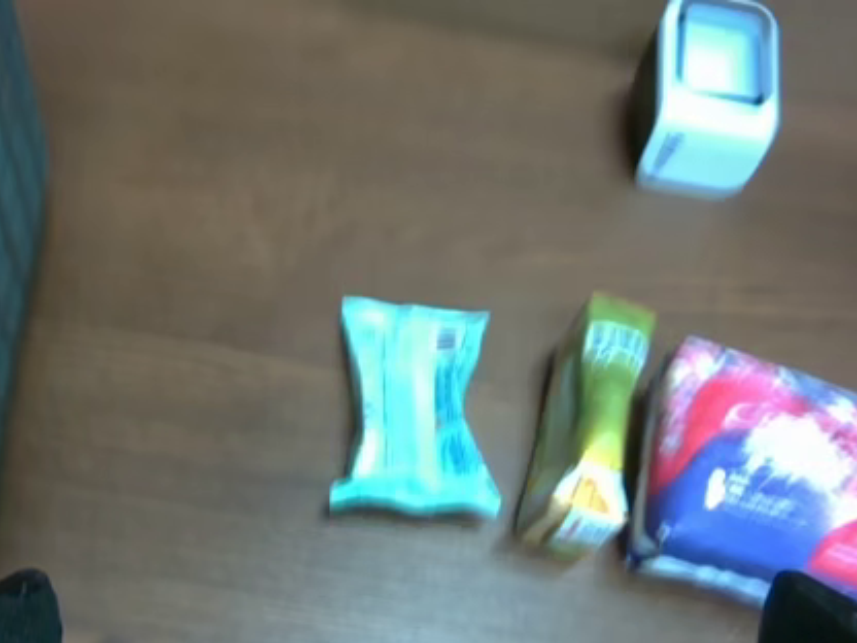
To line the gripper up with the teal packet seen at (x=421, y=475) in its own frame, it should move 0.5 inches to the right and 4.8 inches down.
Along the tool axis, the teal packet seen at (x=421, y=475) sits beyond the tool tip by 8.2 inches.
